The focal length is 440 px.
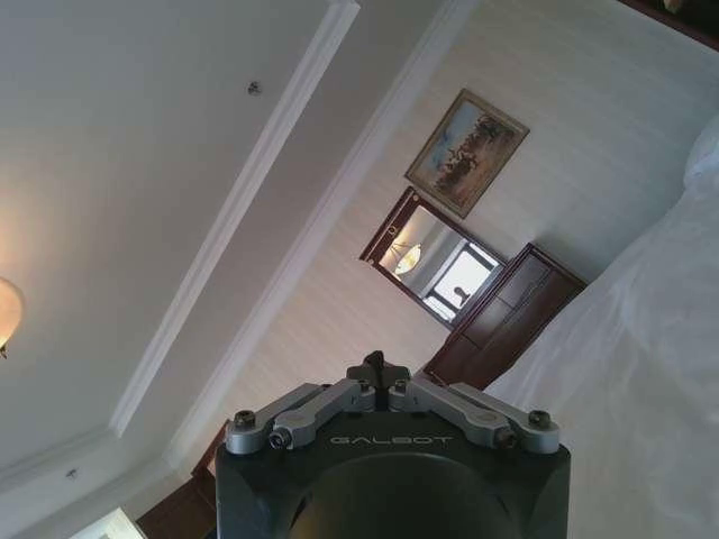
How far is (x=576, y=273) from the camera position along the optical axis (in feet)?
10.28

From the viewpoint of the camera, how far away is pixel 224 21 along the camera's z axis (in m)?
2.14

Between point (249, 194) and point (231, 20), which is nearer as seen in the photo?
point (231, 20)

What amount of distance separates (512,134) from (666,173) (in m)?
1.02

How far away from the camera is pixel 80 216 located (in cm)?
219.1

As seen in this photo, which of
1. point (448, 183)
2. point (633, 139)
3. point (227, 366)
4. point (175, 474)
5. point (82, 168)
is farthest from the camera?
point (175, 474)

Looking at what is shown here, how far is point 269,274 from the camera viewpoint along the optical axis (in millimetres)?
3995

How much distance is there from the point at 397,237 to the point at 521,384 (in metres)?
2.69

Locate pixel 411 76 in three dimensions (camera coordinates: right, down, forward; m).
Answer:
(0.456, -1.573, 3.504)

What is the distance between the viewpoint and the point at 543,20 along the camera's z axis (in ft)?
10.13

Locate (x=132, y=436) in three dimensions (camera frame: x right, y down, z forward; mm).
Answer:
(-2013, 1474, 3952)

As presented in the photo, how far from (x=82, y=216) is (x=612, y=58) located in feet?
11.14

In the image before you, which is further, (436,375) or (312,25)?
(436,375)

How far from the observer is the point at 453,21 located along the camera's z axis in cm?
334.5

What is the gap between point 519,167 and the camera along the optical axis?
3.24 meters

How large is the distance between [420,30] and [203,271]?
96.14 inches

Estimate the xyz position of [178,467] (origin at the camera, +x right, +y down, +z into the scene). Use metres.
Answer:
(-1.996, 2.199, 4.944)

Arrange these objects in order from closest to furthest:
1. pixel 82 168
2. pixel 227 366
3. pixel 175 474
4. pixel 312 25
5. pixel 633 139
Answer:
pixel 82 168
pixel 312 25
pixel 633 139
pixel 227 366
pixel 175 474

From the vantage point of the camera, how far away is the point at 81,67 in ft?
5.78

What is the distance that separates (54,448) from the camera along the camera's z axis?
331.2 centimetres

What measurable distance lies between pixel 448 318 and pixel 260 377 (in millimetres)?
2039

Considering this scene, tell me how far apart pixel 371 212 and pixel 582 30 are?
1986 mm

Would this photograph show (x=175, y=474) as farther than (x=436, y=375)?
Yes
